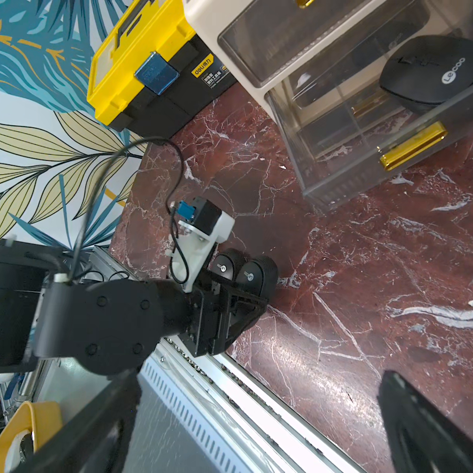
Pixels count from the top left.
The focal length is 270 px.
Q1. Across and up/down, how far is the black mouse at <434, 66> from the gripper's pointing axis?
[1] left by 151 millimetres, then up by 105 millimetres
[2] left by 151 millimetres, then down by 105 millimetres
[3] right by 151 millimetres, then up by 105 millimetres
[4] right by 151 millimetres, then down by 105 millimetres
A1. 3

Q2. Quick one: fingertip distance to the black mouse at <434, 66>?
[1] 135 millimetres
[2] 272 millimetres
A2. 2

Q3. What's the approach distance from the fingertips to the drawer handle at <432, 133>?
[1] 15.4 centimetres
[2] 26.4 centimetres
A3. 1

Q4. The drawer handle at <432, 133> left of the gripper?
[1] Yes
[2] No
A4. 2

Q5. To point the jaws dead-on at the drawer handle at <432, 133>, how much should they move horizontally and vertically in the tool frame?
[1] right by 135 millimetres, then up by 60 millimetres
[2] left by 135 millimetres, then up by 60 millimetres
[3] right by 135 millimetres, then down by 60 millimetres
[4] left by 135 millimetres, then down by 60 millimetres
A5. 1

